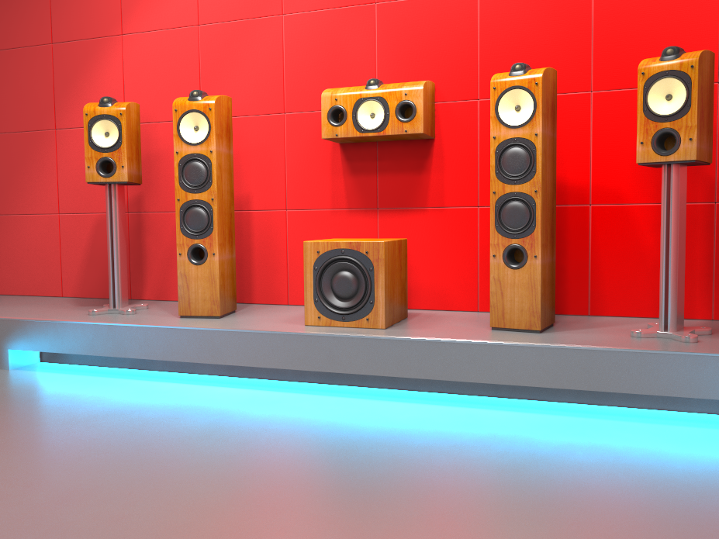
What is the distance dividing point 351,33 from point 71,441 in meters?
2.28

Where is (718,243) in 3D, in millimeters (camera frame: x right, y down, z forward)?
(1520, -112, 2933)

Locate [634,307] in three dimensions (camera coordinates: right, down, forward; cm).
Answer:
(121, 17, 306)

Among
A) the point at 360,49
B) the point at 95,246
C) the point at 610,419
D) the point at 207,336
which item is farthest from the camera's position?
the point at 95,246

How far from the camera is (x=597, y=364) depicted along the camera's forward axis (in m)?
2.38

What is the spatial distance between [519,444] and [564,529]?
0.58 meters

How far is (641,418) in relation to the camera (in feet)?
7.88

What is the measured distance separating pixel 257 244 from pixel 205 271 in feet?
1.82

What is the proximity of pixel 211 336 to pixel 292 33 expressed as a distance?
164 cm

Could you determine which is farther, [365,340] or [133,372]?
[133,372]

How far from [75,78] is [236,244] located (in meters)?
1.42

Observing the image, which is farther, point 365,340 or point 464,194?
point 464,194

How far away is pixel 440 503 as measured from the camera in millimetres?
1701

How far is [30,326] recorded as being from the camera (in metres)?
3.20

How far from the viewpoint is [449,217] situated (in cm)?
331

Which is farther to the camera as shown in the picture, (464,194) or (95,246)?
(95,246)

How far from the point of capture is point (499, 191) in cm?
271

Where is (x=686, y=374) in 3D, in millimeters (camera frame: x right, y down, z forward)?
(1078, 345, 2284)

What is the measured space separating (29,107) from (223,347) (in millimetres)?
2283

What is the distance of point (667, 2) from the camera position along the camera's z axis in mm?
2928

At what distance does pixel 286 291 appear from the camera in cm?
362

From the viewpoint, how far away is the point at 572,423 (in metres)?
2.35

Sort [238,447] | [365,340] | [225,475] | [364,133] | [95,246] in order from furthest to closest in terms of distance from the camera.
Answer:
[95,246], [364,133], [365,340], [238,447], [225,475]
